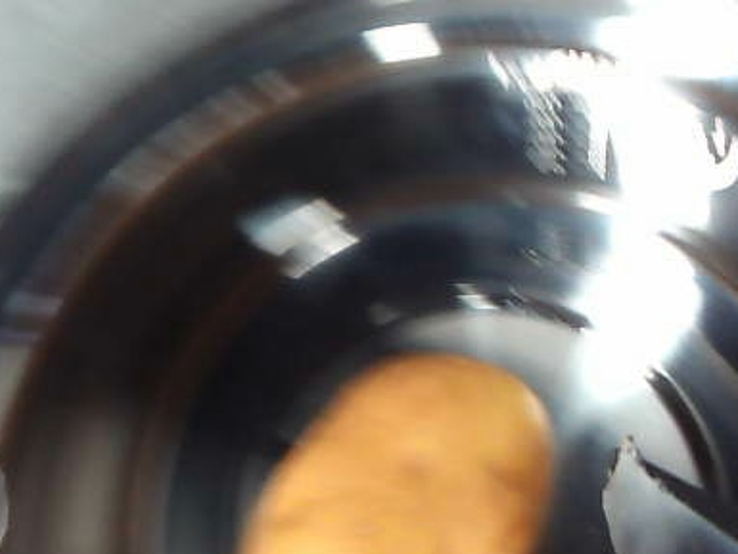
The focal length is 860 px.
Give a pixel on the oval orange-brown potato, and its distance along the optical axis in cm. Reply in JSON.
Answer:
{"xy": [393, 526], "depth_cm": 18.3}

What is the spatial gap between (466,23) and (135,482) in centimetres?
15.0

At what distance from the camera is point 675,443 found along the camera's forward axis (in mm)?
248

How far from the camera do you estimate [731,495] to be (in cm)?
23.4

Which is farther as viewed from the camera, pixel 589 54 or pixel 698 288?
pixel 698 288

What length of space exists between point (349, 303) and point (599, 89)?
10.0 centimetres

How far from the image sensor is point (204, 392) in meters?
0.252

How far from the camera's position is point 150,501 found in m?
0.242

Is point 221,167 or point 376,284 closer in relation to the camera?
point 221,167

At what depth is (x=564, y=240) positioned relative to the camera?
251 millimetres

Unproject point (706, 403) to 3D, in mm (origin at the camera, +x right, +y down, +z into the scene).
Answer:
(92, 35, 244)

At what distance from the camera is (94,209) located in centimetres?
21.1

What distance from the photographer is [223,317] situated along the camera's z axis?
250 millimetres

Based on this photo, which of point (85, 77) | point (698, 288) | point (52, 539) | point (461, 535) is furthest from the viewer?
point (85, 77)

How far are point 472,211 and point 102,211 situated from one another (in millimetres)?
103

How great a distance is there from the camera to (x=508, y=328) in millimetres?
271

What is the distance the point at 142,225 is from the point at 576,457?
0.139m

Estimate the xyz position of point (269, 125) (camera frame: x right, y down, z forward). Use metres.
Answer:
(-0.026, -0.039, 0.224)
